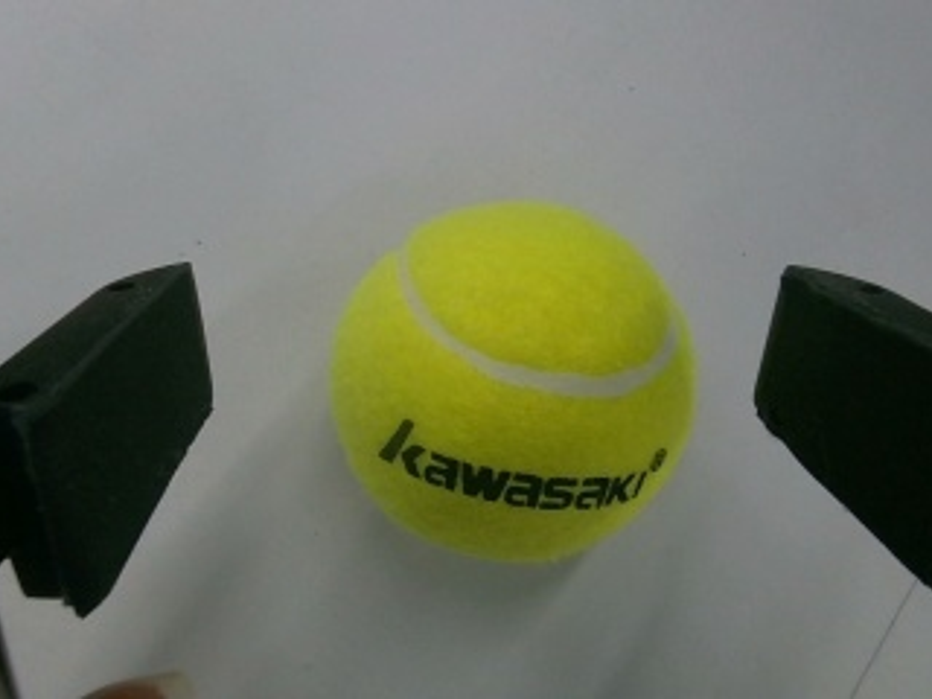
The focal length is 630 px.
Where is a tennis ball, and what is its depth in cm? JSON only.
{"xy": [514, 362], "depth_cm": 9.0}
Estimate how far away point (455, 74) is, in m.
0.177
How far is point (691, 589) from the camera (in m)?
0.148
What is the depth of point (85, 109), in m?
0.161
